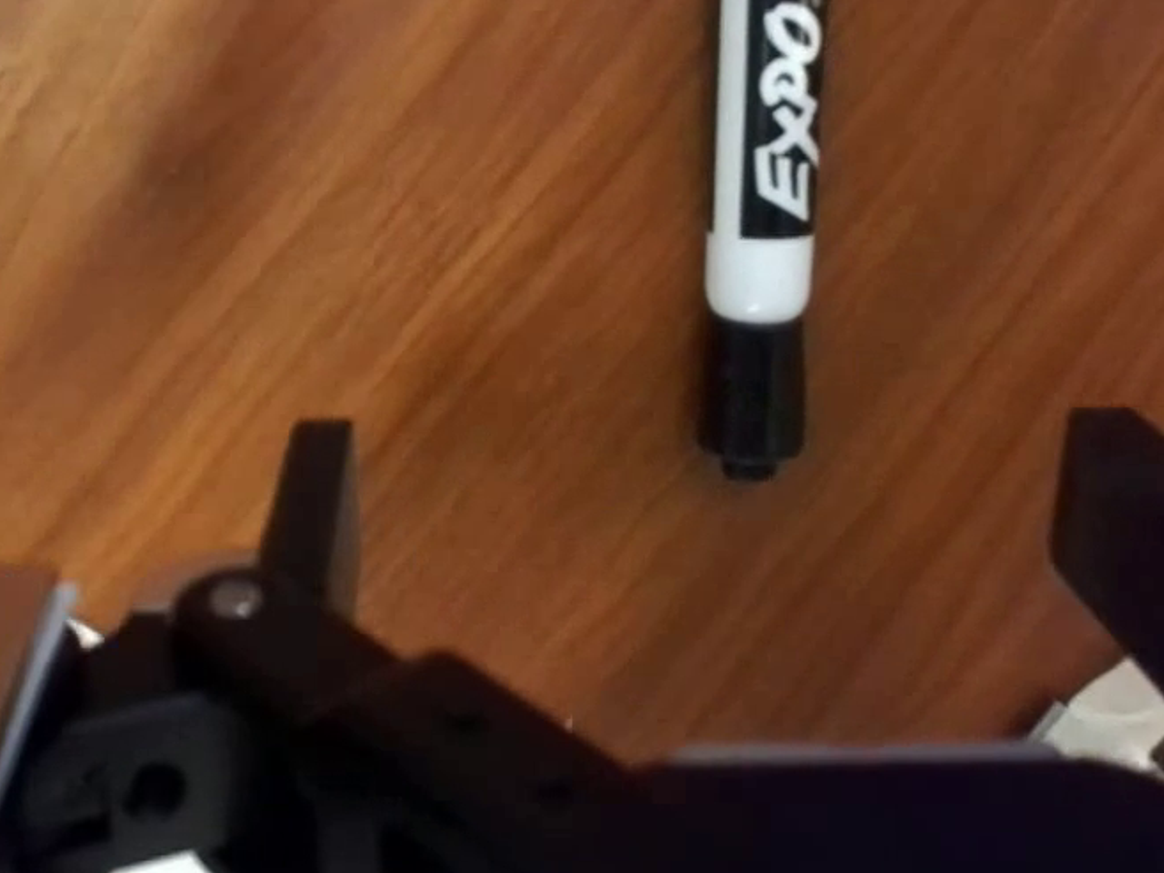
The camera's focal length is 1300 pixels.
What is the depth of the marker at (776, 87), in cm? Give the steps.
Physical size: about 1.6 cm
Edges: (717, 84), (823, 91)
Apparent size = sqrt((823 - 717)^2 + (91 - 84)^2) = 106 px
Depth = focal length * physical size / apparent size = 1300 * 1.6 / 106 = 19.6 cm
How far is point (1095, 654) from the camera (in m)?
0.237
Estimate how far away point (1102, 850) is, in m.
0.089
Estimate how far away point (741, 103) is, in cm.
20.0
